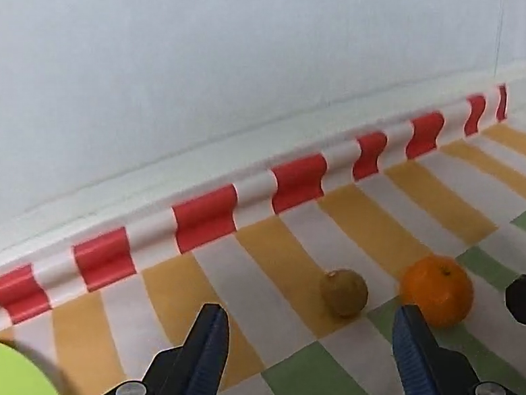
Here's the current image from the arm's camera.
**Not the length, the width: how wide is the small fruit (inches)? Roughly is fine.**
The estimated width of the small fruit is 1 in.

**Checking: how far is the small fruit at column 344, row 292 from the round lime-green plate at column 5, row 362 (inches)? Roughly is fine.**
Going straight from the small fruit to the round lime-green plate covers 8 in.

